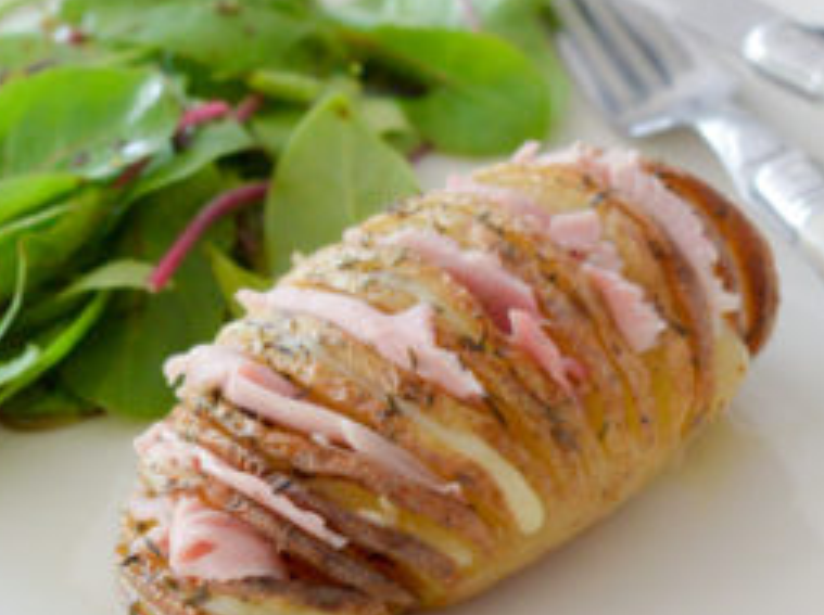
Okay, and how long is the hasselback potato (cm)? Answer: 10.3
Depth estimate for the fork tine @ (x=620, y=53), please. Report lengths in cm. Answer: 60.3
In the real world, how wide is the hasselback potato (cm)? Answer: 5.3
